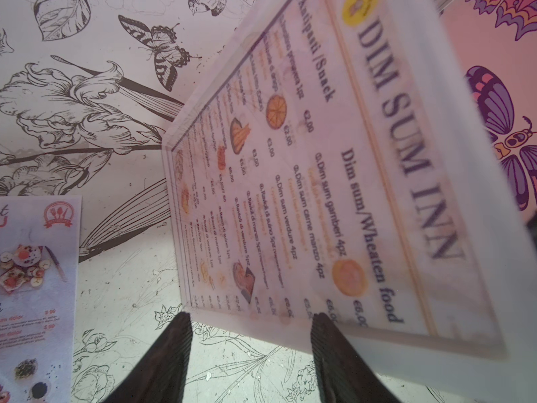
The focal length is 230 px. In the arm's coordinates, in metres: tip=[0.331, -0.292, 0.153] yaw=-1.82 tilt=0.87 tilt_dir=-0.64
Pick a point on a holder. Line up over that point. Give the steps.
Holder: at (431, 104)
Going straight down, the gripper lands at: (205, 303)
Offset right in the image: about 0.029 m
Offset up in the image: about 0.064 m
Image right, in the arm's axes = (cos(yaw), sin(yaw)) = (cos(-1.82), sin(-1.82)) = (-0.247, -0.969)
Image up, in the arm's axes = (-sin(yaw), cos(yaw)) = (0.969, -0.247)
Move = offset right * image right + offset up * image up = 0.029 * (-0.247, -0.969) + 0.064 * (0.969, -0.247) = (0.055, -0.044) m
Target = tip + move = (0.331, -0.292) + (0.055, -0.044) = (0.386, -0.336) m
Length of the move = sqrt(0.055^2 + (-0.044)^2) = 0.070 m
Already lined up (within 0.02 m)? 0.070 >= 0.02, so no
